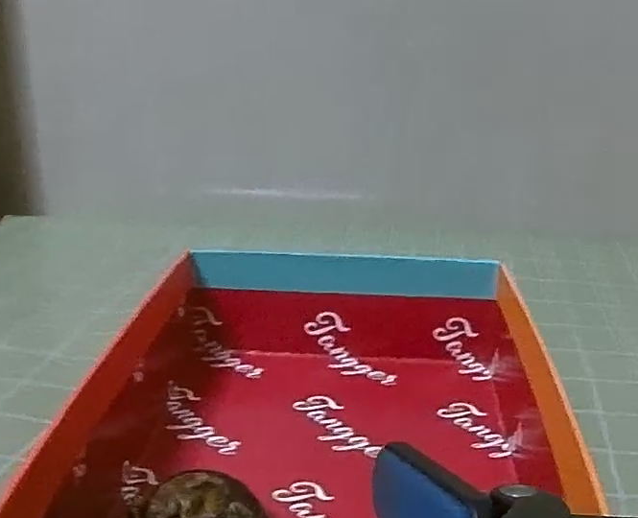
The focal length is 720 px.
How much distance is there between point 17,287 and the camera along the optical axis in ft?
1.637

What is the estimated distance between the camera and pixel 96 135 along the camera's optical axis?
0.712 meters

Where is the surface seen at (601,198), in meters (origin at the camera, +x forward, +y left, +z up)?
(0.619, -0.259, 0.055)

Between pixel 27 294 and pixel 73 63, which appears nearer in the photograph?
pixel 27 294

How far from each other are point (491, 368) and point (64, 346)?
24.8 centimetres

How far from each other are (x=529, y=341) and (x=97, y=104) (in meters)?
0.544

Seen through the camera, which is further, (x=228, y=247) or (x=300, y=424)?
(x=228, y=247)

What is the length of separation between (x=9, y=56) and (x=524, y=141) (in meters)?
0.534

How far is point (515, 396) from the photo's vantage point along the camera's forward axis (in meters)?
0.316

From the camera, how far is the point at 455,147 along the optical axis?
63.7 centimetres

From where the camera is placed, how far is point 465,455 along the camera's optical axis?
31.2cm

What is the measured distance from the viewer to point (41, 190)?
74.5cm

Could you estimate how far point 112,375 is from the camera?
10.75 inches

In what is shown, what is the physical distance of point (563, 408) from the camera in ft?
0.781

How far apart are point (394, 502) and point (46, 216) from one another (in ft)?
2.305

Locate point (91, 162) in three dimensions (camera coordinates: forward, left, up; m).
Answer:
(0.722, 0.235, 0.102)

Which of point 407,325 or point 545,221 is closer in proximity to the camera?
point 407,325

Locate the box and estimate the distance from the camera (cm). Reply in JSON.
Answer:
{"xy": [549, 384], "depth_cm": 26.4}
